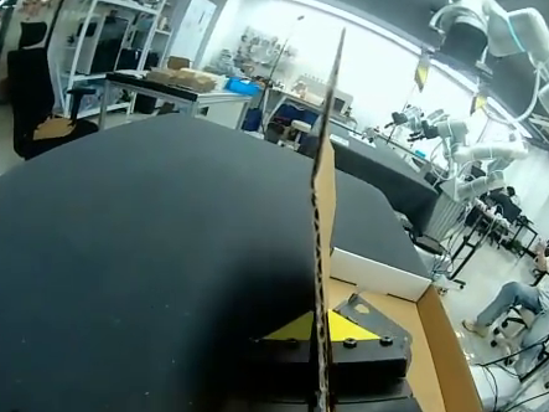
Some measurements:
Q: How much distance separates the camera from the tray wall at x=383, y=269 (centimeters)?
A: Roughly 29.1 cm.
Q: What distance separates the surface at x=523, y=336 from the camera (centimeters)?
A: Roughly 106.5 cm.
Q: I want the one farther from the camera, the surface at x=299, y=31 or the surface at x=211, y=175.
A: The surface at x=299, y=31.
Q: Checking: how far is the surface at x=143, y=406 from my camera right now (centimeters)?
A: Roughly 11.8 cm.
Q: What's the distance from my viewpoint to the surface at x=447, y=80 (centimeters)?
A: Roughly 357.2 cm.
